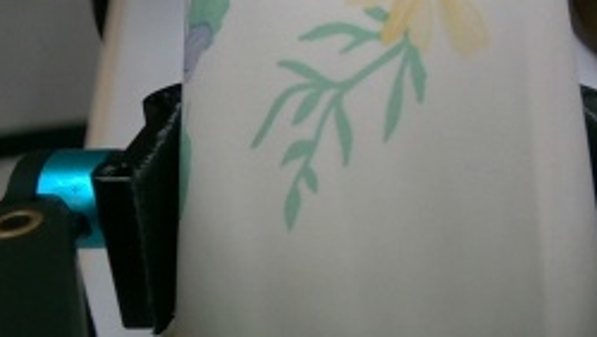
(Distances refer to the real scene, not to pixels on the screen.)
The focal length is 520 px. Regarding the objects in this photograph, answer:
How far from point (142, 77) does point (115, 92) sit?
0.016 metres

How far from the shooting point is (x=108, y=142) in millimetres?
271

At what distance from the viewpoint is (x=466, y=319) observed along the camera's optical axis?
0.058 metres

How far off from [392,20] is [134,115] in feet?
0.773

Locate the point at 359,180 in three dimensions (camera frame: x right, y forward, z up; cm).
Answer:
(0.7, 6.0, -0.1)

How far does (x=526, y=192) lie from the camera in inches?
2.33

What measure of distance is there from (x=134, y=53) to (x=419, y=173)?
0.899ft

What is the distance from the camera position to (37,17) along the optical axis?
1.481 metres

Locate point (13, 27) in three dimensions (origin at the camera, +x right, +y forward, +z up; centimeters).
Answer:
(-79.2, 146.9, 39.4)

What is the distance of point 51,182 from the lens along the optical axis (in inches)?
2.84

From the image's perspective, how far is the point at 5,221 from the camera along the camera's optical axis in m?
0.067

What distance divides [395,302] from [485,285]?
0.011 metres

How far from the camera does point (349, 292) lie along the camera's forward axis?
60 mm

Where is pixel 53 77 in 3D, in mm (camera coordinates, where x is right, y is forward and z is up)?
(-619, 1343, 232)

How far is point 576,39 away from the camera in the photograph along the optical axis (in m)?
0.261

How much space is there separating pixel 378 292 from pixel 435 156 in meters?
0.017

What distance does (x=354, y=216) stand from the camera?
0.060 m

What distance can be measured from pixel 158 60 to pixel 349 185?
10.19 inches
